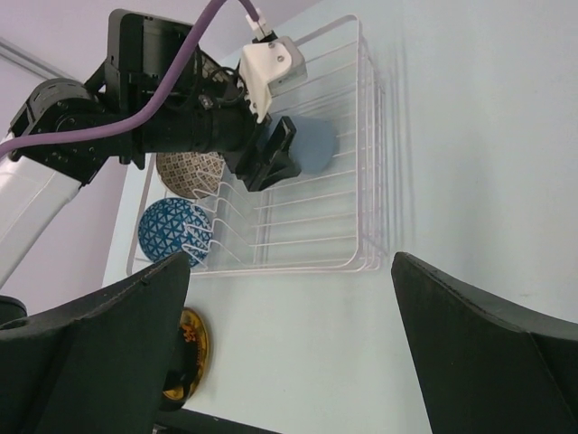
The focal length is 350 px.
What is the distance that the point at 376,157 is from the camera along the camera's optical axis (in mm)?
472

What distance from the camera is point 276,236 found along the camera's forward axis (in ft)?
1.762

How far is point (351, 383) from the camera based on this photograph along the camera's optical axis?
0.406m

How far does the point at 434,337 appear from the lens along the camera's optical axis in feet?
0.352

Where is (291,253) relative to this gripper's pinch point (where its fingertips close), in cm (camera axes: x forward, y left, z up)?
(36.1, 0.2, -3.2)

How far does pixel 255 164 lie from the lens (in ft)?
1.309

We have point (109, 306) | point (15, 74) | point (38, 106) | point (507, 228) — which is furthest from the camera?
point (15, 74)

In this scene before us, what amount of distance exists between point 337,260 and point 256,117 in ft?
0.691

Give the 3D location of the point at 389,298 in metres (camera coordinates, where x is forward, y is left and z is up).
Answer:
(0.408, -0.112, -0.092)

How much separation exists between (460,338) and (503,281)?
0.998 feet

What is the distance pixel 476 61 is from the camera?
42.6cm

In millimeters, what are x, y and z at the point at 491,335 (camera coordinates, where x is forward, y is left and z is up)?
(76, -43, -25)

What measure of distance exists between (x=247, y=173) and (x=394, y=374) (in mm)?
277

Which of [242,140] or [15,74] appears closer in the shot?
[242,140]

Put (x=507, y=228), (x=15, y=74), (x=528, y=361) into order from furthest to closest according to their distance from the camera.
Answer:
(x=15, y=74) > (x=507, y=228) > (x=528, y=361)

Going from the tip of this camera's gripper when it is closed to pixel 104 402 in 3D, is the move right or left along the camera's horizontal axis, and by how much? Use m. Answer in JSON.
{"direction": "left", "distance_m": 0.044}

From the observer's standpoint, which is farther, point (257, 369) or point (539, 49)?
point (257, 369)

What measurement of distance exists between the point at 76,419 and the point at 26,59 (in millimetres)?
996

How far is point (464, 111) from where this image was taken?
41.7cm

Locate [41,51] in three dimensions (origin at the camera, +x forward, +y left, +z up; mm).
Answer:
(770, 555, 371)

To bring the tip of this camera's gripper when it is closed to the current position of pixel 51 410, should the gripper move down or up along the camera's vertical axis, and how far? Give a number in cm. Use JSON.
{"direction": "down", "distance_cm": 2.0}

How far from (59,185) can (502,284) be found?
1.365ft

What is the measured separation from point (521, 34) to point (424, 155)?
6.75 inches

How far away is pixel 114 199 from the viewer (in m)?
0.942

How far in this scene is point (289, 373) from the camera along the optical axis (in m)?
0.458

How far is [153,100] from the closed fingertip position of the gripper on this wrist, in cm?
21.5

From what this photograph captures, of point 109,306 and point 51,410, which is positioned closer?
point 51,410
